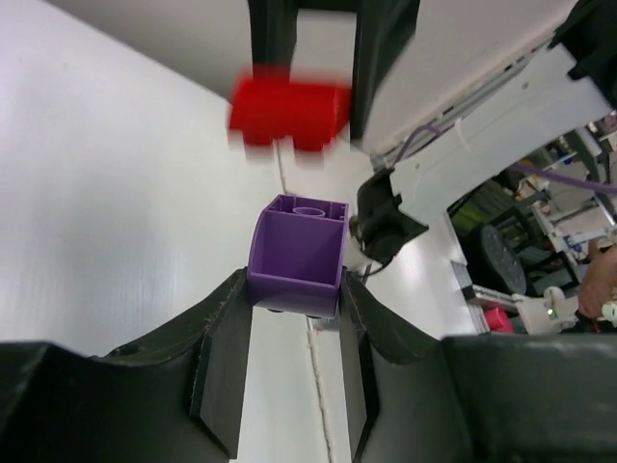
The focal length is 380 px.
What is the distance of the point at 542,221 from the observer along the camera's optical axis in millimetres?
2546

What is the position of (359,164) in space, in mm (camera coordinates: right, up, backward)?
(97, 139, -780)

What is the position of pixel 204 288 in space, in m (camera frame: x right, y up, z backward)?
(-0.109, -0.058, -0.383)

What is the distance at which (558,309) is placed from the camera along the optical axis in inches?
38.20

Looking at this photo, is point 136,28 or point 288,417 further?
point 136,28

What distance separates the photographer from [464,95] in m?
0.708

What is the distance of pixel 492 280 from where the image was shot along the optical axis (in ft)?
4.251

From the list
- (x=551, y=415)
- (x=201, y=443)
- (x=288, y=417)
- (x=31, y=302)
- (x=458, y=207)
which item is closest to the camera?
(x=551, y=415)

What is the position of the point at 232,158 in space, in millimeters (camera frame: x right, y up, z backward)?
(-107, 99, -510)

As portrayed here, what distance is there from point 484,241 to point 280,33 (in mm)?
1345

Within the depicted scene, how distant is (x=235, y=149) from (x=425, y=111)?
41.7cm

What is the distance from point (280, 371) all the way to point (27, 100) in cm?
35.6

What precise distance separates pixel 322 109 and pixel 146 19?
19.66 inches

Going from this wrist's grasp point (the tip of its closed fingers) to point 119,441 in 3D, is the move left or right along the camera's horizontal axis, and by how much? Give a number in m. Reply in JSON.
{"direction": "left", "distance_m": 0.020}

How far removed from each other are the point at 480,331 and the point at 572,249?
5.420ft

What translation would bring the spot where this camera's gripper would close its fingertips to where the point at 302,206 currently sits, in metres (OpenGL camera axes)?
(0.002, 0.029, -0.013)

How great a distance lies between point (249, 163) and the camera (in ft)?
1.741

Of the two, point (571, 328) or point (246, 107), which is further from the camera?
point (571, 328)

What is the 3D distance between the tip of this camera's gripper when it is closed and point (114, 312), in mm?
229

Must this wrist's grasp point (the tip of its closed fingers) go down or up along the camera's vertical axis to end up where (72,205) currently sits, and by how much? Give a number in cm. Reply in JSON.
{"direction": "up", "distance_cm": 4.1}

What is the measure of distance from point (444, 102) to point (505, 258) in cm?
91.4

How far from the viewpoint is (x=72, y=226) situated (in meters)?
0.318

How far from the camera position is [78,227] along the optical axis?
0.321m

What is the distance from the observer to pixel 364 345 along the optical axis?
0.077 metres

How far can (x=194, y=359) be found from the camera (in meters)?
0.072

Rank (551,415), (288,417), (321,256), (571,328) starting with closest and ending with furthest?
(551,415) → (321,256) → (288,417) → (571,328)

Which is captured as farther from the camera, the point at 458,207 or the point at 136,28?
the point at 458,207
